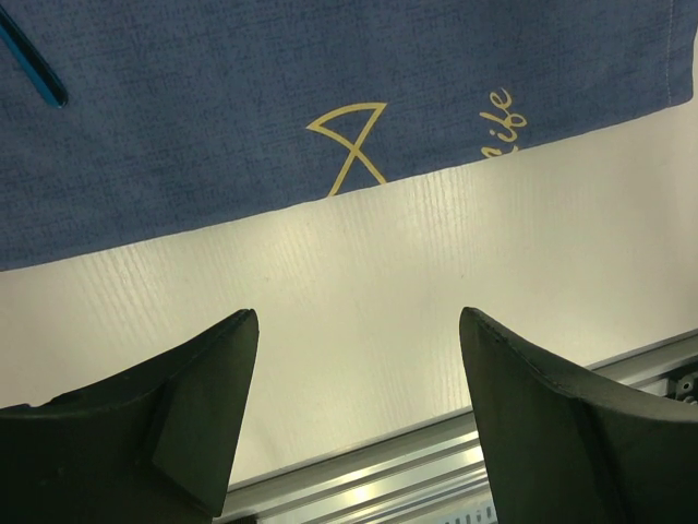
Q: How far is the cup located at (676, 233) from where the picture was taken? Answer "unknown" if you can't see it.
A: unknown
Q: Estimate the distance from the camera to the surface at (504, 79).
A: 0.269 meters.
Q: For the surface at (228, 477) and the surface at (33, 102), which is farther from the camera?
A: The surface at (33, 102).
Q: How far is the metal rail located at (436, 468) from me, looking through this camera? Answer "unknown" if you can't see it.
A: 0.387 meters.
Q: Point to the mat, then give the depth in m. Answer "unknown" if you can't see it.
A: (218, 108), 0.240 meters
